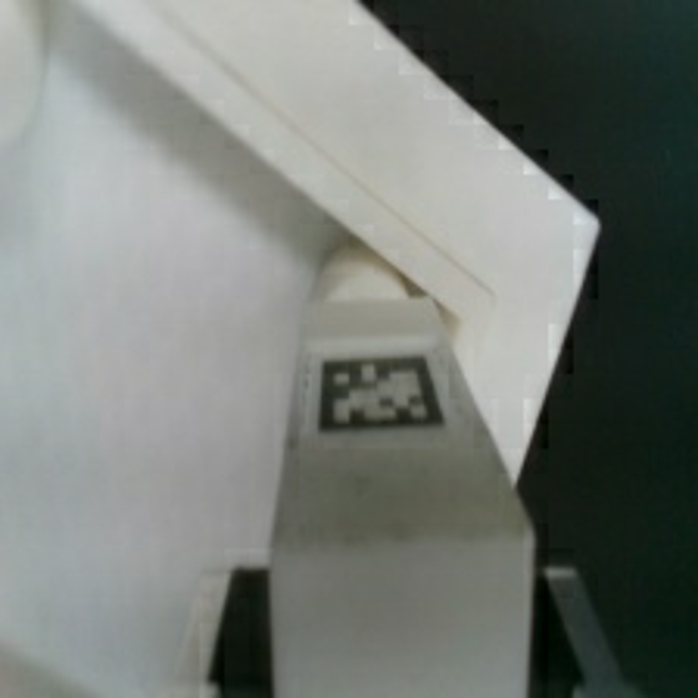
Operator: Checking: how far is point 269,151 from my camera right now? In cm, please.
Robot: about 12.0 centimetres
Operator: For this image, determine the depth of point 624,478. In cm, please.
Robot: about 17.1 centimetres
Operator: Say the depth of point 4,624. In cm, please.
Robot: about 16.8 centimetres
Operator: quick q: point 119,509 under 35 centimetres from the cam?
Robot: yes
